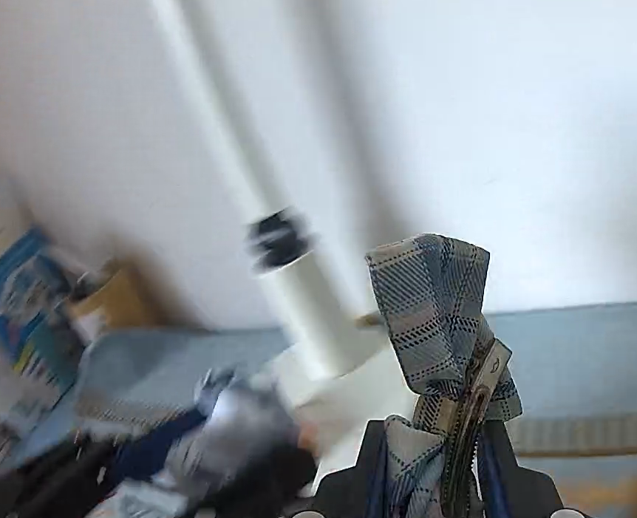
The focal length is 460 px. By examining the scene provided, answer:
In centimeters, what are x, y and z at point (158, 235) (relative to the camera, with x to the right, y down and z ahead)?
(-18.0, -3.0, 48.9)

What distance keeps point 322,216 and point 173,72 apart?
194 millimetres

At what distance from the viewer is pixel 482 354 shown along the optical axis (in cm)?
10.6

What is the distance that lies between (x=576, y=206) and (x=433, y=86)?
13.4 centimetres

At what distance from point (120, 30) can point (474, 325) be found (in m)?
0.43

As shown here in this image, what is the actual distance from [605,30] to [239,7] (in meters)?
0.26

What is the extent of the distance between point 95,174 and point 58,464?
413mm

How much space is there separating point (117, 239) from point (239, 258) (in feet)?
0.59

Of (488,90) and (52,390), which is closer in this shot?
(488,90)

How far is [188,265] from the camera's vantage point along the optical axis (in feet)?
1.63

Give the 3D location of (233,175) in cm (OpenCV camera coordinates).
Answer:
(-6.0, -5.7, 30.8)

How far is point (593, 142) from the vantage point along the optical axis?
26.2 cm

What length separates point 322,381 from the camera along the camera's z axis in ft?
1.09

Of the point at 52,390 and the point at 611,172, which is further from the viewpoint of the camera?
the point at 52,390

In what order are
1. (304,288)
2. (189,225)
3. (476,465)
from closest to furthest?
(476,465)
(304,288)
(189,225)

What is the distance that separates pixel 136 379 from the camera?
1.602 feet

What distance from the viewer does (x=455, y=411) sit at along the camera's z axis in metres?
0.10

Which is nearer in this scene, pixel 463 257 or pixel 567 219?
pixel 463 257

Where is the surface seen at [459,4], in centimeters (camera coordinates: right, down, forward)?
(8.0, -17.1, 25.7)

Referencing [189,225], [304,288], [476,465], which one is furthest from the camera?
[189,225]

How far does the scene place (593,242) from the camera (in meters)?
0.29

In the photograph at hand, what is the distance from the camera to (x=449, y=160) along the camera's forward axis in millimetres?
317

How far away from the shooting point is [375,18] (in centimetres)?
28.6
